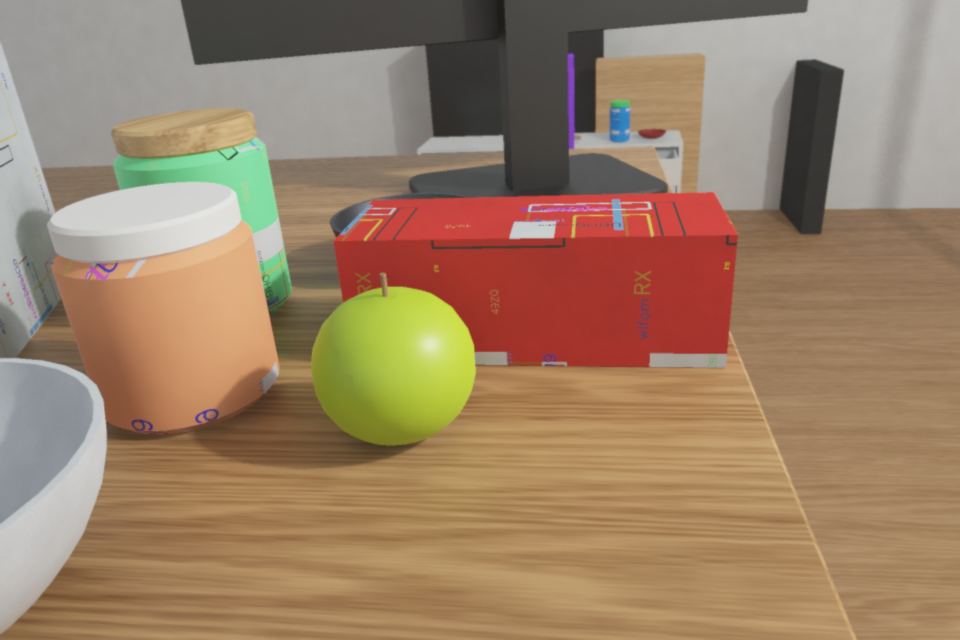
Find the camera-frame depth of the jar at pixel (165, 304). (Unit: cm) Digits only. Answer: 31.3
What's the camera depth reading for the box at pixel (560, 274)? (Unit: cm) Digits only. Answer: 35.7
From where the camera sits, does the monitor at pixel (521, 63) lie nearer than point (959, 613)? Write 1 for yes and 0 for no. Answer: 1
